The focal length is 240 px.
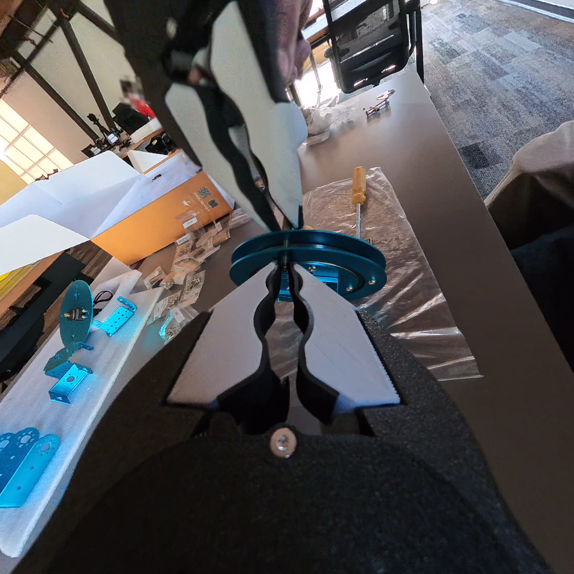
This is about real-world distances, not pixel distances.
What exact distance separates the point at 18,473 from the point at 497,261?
0.503 metres

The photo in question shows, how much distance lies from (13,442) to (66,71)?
742.3 cm

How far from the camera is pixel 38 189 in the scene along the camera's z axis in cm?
70.5

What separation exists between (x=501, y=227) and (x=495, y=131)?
1.485 metres

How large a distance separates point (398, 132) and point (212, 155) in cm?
36.6

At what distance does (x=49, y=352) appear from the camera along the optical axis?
0.439m

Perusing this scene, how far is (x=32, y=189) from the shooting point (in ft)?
2.268

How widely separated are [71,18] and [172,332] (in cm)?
702.4

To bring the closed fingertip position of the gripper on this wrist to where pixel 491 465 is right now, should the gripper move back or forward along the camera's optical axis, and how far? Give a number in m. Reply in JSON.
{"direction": "back", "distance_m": 0.021}

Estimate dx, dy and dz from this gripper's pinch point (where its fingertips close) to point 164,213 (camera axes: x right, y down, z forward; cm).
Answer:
(-23.2, -12.5, 30.3)

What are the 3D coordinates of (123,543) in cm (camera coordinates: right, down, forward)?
(-2.6, 4.1, 3.9)

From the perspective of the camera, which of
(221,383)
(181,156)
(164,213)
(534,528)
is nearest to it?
(221,383)

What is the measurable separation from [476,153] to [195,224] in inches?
64.21

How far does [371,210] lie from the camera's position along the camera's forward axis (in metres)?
0.299

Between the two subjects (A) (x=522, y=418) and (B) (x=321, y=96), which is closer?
(A) (x=522, y=418)

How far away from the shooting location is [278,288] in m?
0.125

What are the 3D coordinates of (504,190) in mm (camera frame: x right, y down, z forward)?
(343, -152, 380)

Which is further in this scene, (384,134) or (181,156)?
(181,156)

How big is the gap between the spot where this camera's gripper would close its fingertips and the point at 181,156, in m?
0.682

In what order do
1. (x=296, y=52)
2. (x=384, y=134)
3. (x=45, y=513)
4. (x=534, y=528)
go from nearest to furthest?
(x=534, y=528)
(x=296, y=52)
(x=45, y=513)
(x=384, y=134)

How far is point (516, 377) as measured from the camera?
149mm

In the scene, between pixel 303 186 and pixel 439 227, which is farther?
pixel 303 186

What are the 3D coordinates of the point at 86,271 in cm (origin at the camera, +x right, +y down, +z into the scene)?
(-254.2, -19.9, 305.9)

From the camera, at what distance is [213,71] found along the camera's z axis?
12.0cm

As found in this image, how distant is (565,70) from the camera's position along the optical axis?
1447 millimetres

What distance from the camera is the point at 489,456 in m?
0.134

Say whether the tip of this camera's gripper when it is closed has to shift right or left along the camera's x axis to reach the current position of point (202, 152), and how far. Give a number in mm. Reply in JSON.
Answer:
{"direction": "left", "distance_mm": 52}
